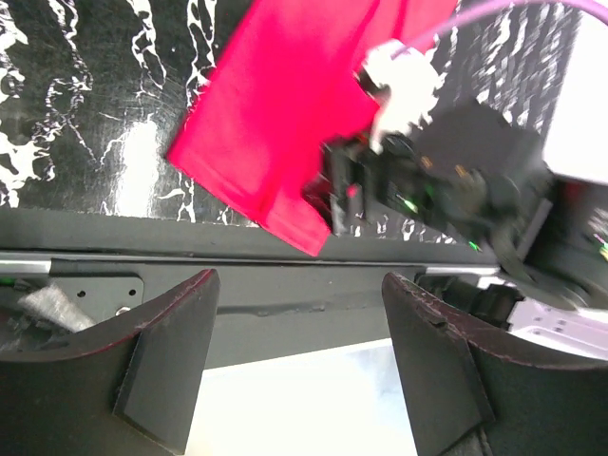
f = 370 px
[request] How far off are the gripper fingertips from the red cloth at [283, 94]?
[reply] approx. 283mm
